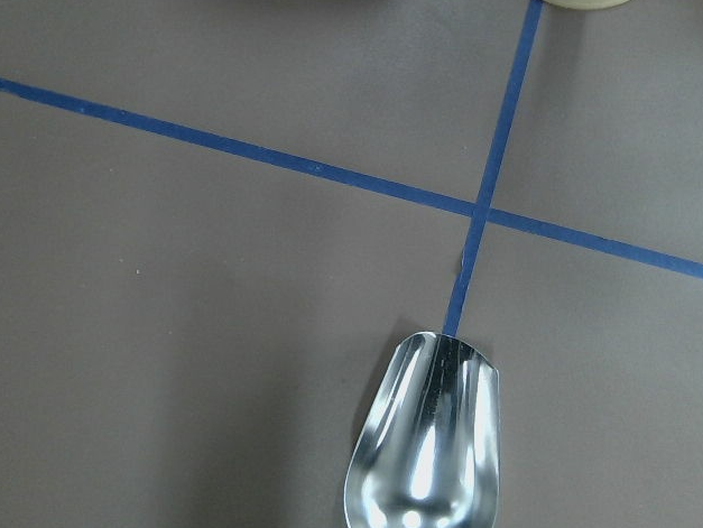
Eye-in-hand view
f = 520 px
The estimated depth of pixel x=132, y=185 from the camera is 36.1 cm.
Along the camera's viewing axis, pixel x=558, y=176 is 36.6 cm out.
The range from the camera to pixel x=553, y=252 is 36.4 cm.
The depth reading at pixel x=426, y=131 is 36.5 cm.
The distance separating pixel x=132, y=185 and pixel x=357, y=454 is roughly 23.9 cm.
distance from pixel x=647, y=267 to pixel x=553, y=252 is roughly 6.8 cm
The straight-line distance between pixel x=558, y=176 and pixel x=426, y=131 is 9.9 cm.
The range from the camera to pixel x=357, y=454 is 34.2 cm.
